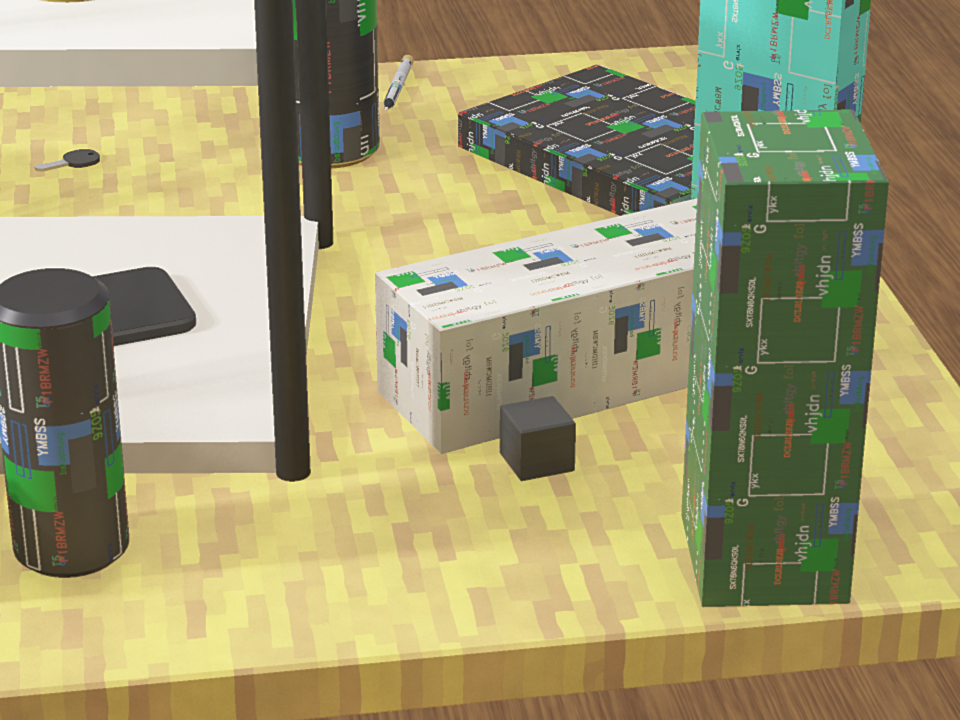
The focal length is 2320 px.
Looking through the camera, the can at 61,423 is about 1.01m away.
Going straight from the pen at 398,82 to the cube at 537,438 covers 0.51m.
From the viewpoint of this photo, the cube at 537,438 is 1.12m away.
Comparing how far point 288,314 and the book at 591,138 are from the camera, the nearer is point 288,314.
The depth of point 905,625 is 1.03m.
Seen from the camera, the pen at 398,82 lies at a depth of 1.57m.
